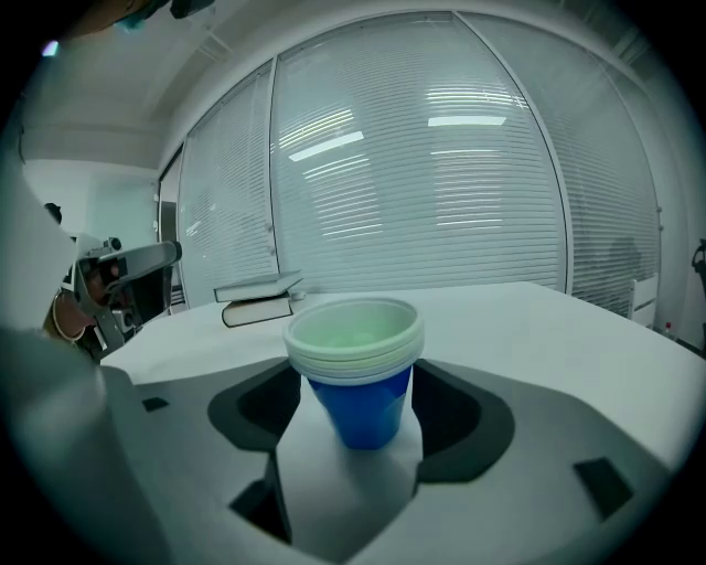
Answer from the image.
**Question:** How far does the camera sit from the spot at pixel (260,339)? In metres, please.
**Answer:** I'd say 0.272 meters.

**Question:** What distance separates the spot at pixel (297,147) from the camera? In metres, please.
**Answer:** Maybe 0.564 meters.

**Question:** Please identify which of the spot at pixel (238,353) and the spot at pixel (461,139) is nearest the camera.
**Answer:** I'd say the spot at pixel (238,353).

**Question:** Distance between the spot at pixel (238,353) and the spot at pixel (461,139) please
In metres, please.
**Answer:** Best guess: 0.804 meters.

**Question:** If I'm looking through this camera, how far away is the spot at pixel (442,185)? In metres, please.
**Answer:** Looks like 0.441 meters.

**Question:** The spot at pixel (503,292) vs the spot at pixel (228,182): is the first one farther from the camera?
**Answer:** No.

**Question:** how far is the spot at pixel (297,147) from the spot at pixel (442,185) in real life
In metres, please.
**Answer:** 0.578 meters

